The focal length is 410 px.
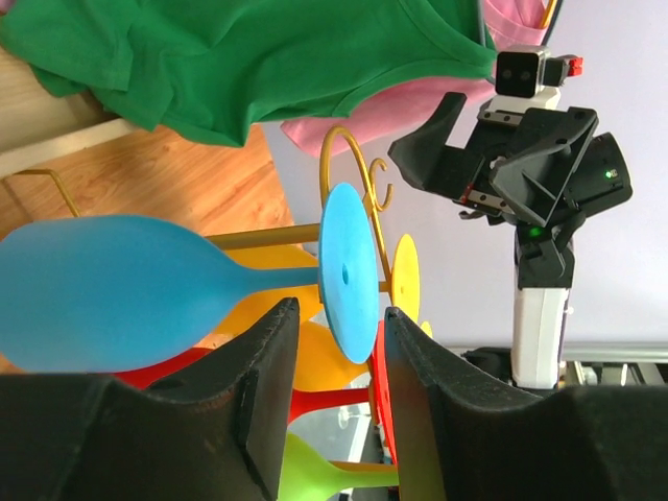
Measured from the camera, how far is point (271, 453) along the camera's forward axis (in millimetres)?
98

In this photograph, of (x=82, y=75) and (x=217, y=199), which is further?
(x=217, y=199)

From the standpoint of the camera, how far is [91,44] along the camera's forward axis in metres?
0.376

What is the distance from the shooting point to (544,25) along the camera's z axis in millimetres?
443

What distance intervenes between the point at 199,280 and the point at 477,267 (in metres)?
0.776

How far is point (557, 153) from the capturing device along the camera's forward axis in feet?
1.061

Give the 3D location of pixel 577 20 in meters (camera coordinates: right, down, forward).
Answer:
(0.351, -0.346, 0.596)

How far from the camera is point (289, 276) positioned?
18.2 cm

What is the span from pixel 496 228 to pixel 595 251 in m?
0.190

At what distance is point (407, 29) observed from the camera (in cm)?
43.8

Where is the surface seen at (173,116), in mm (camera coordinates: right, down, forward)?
(-185, -153, 450)

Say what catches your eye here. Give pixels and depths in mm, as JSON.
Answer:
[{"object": "blue bowl", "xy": [104, 292], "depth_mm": 180}, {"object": "blue foot disc", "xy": [349, 270], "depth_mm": 172}]

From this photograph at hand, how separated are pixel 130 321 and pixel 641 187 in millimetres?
815

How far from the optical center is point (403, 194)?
82.8 cm

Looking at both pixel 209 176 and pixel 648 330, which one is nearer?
pixel 209 176

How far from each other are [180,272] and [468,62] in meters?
0.412

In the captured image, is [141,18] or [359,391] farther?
[141,18]

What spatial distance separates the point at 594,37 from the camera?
1.973 feet
